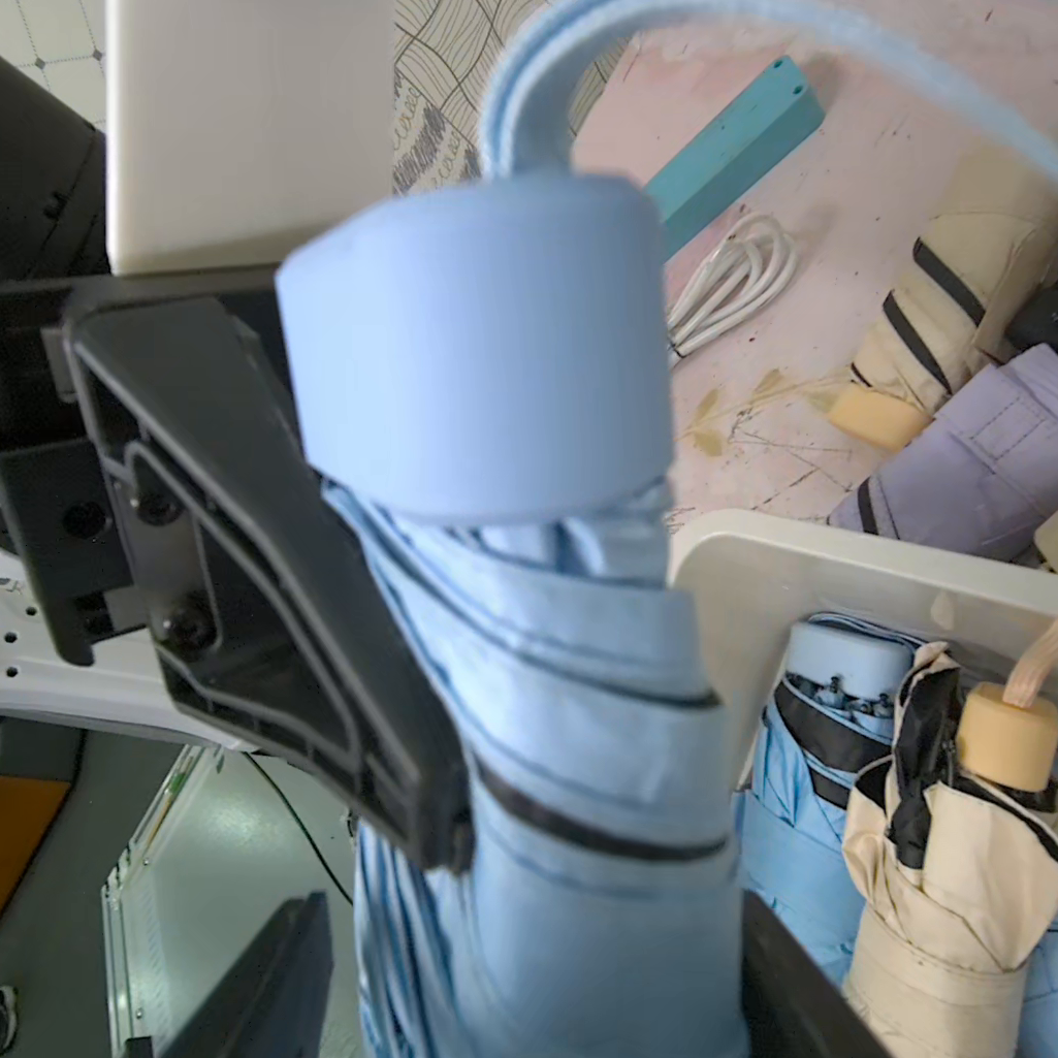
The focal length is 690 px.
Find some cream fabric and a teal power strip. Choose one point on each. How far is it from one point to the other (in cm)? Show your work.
Cream fabric: pixel (1003, 216), depth ≈ 34.0 cm
Teal power strip: pixel (769, 117), depth ≈ 48.9 cm
Gap across the image ≈ 14.2 cm
Depth gap = 48.9 - 34.0 = 14.9 cm
Total distance = sqrt(gap across the image^2 + depth gap^2) = sqrt(14.2^2 + 14.9^2) = 20.6 cm
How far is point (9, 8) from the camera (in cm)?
49.9
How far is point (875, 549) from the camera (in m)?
0.237
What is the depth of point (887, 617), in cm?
28.4
